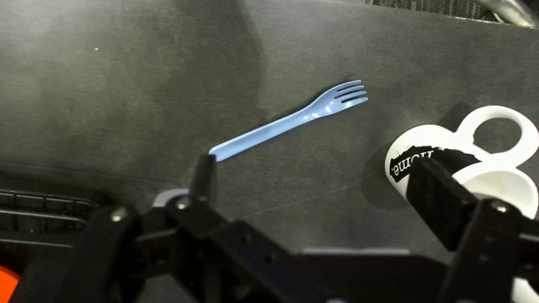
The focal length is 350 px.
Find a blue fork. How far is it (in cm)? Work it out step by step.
Position in the image: (341, 97)
Opposite edges: (208, 152), (363, 88)
Size in pixels = √((363 - 208)² + (152 - 88)²) = 168 px
Actual size ≈ 17.6 cm
Depth = focal length · actual size / size in pixels = 350 · 17.6 / 168 = 36.7 cm
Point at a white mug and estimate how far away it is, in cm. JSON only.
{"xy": [484, 170], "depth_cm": 28.0}
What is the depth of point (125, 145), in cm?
37.2
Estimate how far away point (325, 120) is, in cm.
37.5
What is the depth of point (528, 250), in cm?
11.1
